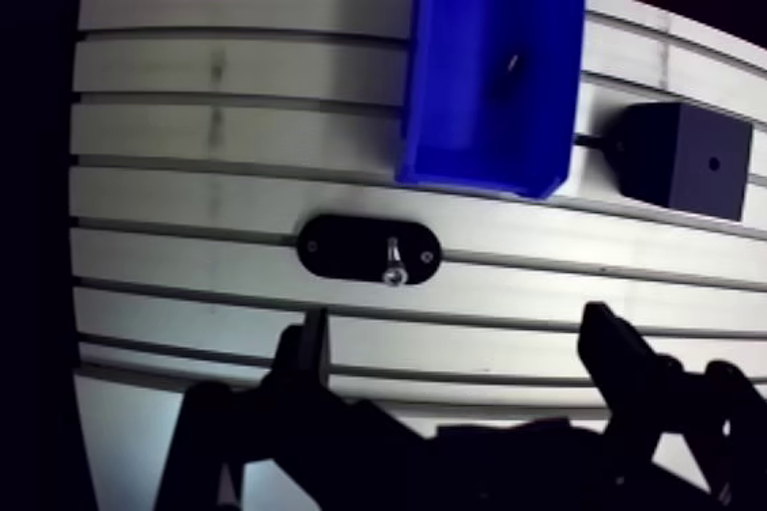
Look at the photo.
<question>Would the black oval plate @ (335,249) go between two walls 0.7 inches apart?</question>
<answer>nope</answer>
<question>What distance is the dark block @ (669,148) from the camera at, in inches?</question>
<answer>roughly 12.0 inches</answer>
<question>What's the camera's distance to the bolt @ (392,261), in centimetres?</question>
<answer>roughly 34.2 centimetres</answer>
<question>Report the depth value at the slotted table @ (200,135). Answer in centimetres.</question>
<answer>roughly 36.1 centimetres</answer>
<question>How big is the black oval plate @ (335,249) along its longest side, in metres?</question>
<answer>roughly 0.107 metres</answer>
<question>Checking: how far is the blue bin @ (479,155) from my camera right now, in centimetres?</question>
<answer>roughly 36.3 centimetres</answer>
